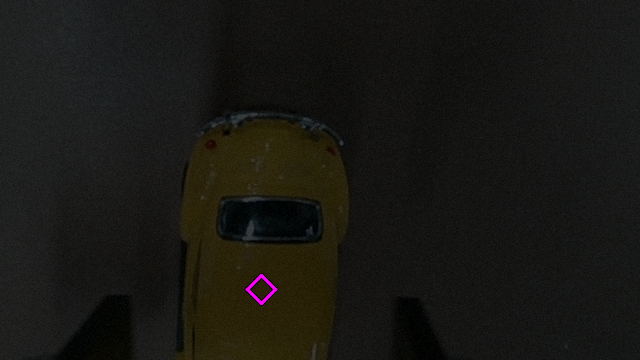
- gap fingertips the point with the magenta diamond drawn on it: 4.5cm.
